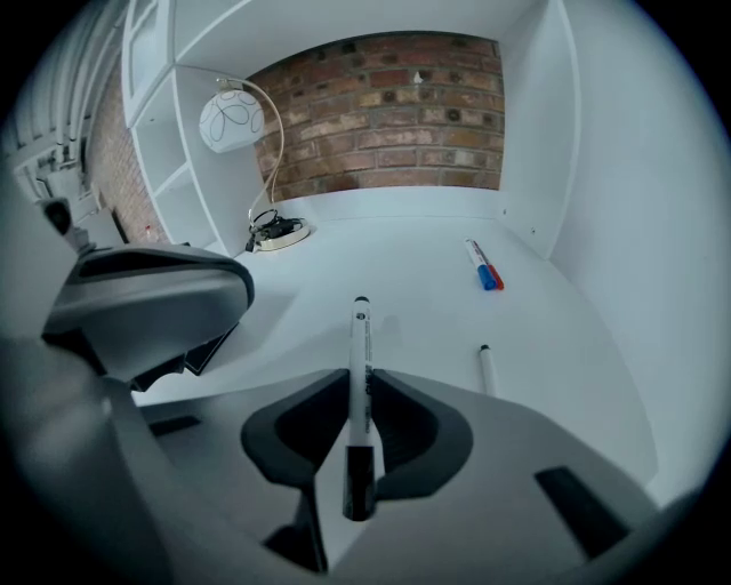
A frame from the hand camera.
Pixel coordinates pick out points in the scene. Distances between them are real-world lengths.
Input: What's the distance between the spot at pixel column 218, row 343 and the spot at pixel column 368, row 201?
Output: 45.8 cm
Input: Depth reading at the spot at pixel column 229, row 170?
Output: 31.9 cm
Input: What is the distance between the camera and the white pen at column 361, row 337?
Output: 12.6 cm
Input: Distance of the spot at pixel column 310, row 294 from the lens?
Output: 22.9 cm
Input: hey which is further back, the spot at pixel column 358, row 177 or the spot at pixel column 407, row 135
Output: the spot at pixel column 358, row 177
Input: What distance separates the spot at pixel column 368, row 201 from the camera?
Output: 45.3 cm
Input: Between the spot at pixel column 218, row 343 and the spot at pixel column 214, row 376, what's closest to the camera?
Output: the spot at pixel column 214, row 376
